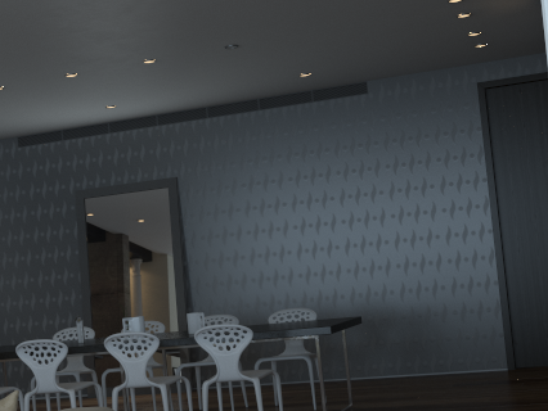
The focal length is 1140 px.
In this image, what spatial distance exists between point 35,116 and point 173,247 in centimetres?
203

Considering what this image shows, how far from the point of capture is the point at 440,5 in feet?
28.5

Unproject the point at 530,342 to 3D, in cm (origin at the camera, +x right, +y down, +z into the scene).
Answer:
(246, 133, 1140)

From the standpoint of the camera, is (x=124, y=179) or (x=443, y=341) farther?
(x=124, y=179)

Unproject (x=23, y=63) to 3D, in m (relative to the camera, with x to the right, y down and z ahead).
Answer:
(-1.97, -1.12, 8.87)

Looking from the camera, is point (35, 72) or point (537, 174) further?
point (537, 174)

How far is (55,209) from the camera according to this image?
41.4ft

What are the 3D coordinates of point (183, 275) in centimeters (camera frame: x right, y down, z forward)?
(-96, 75, 1209)

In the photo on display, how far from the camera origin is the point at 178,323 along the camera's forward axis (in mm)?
12041

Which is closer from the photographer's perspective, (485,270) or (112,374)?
(485,270)

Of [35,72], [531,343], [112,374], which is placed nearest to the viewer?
[35,72]

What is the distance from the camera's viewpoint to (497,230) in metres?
11.4

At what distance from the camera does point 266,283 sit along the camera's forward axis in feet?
39.3

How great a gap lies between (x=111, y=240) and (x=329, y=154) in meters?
2.55

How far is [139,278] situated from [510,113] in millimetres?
4137

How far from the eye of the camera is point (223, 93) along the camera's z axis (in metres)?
11.5

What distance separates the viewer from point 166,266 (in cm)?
1217

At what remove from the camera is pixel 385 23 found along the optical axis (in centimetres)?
909

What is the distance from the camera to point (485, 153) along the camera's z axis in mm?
11467

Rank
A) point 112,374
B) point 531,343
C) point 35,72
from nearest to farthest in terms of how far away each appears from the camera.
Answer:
point 35,72 → point 531,343 → point 112,374

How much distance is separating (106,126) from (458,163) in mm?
3797

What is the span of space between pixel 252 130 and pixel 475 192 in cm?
235

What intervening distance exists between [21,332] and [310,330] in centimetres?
533
